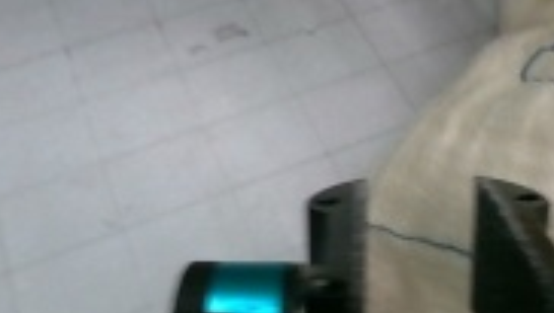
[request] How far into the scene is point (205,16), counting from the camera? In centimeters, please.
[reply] approximately 18.2 centimeters
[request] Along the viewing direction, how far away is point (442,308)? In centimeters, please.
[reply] approximately 10.2 centimeters
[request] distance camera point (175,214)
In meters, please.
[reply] approximately 0.144 meters
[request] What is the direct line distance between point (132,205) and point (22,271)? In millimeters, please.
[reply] approximately 25 millimeters
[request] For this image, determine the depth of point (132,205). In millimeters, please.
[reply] approximately 147 millimeters
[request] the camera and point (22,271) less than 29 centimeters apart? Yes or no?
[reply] yes
